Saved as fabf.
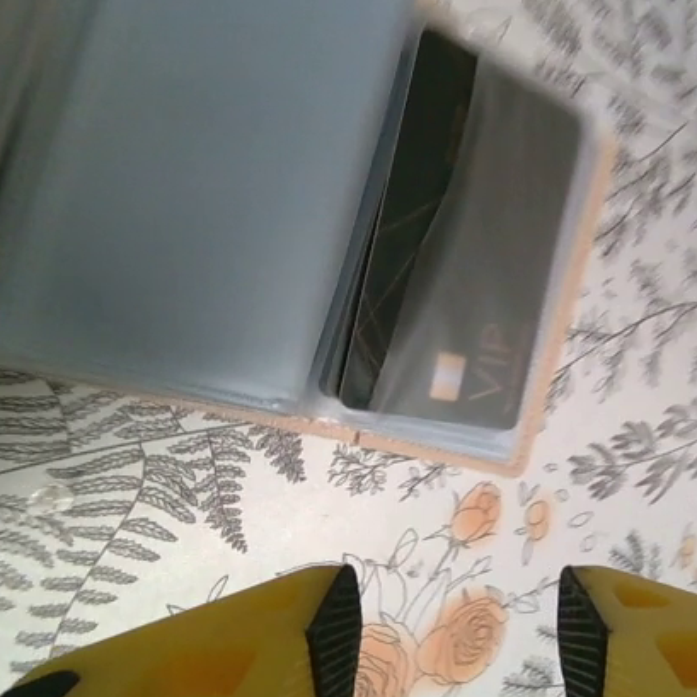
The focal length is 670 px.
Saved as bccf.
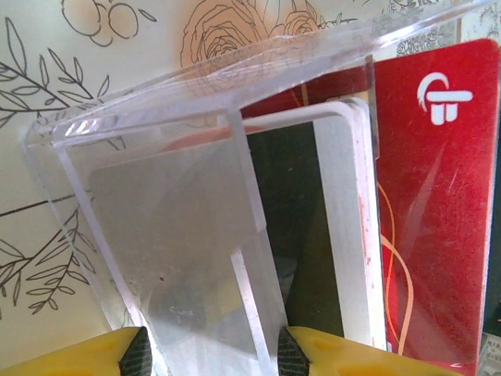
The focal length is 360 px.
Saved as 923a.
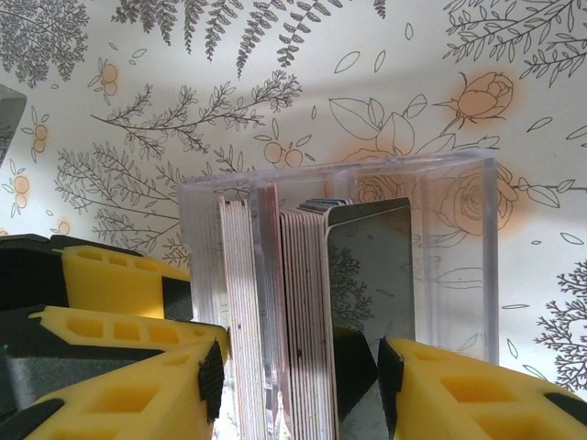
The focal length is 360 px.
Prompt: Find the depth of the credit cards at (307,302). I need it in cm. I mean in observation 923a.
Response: 8.9

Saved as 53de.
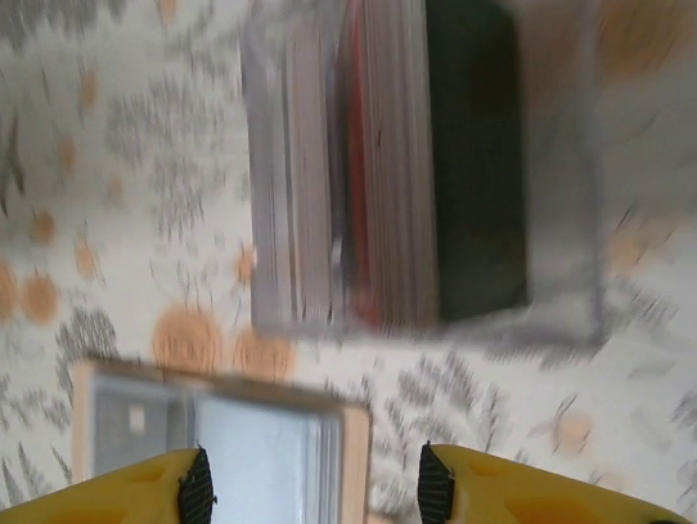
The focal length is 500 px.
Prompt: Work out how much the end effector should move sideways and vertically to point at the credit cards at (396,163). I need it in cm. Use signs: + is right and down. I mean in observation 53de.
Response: [+2.0, -4.6]

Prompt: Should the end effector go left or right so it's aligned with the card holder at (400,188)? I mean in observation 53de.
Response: right

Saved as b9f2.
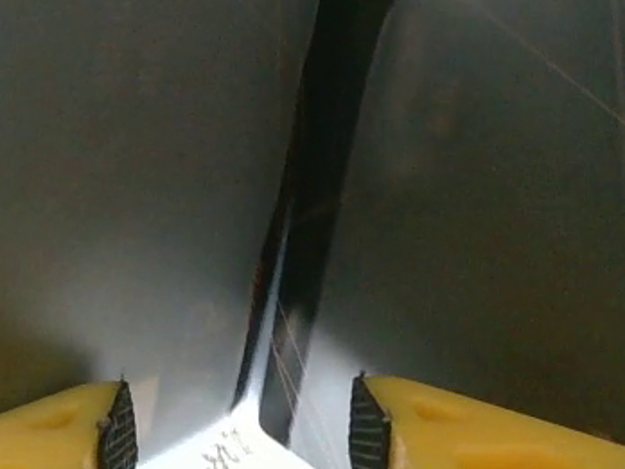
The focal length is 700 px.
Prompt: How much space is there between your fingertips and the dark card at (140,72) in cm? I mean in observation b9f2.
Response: 4.7

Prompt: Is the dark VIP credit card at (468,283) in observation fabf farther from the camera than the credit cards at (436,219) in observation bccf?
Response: yep

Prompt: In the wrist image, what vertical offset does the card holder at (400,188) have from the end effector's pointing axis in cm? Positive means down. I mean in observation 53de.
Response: -4.1

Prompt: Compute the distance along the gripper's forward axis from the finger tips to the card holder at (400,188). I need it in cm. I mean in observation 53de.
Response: 4.6

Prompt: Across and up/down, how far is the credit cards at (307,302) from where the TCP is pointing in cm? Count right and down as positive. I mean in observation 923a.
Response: [+0.2, -1.5]

